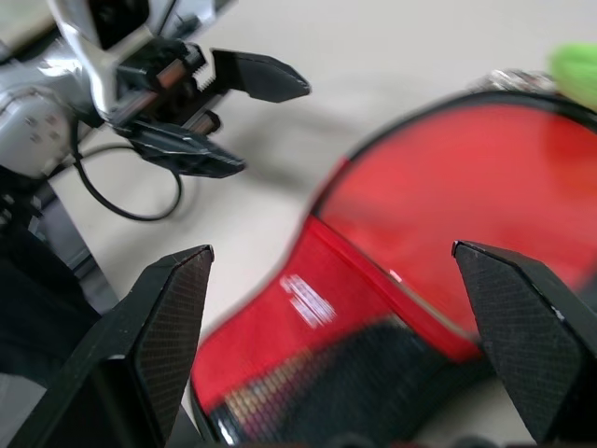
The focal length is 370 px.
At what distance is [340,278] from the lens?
208 mm

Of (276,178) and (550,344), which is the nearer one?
(550,344)

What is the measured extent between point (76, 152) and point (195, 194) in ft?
0.33

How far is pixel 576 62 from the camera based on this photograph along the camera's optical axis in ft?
0.63

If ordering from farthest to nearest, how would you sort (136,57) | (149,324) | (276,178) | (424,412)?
(276,178) → (136,57) → (424,412) → (149,324)

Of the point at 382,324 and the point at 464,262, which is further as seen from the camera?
the point at 382,324

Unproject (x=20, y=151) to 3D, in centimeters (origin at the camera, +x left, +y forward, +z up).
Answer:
(18.8, 24.4, 5.0)

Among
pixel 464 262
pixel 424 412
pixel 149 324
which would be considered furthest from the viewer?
pixel 424 412

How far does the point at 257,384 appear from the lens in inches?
7.57

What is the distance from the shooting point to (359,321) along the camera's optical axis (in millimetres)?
189

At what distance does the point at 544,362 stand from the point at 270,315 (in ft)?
0.52

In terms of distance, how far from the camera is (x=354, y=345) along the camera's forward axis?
184mm

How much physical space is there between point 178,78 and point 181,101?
0.054 feet

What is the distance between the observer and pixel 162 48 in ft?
0.69

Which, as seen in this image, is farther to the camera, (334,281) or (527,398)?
(334,281)

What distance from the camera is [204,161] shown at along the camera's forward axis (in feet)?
0.62

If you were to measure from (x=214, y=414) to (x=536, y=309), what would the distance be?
6.96 inches

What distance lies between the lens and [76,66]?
23.8 cm

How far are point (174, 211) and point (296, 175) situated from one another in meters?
0.12

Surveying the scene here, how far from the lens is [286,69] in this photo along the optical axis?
0.21m

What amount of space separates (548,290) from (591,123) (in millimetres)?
194

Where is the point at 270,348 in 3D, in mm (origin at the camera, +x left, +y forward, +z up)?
(14, 200, -68)

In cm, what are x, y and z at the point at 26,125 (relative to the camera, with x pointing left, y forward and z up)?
(17.9, 23.8, 6.6)
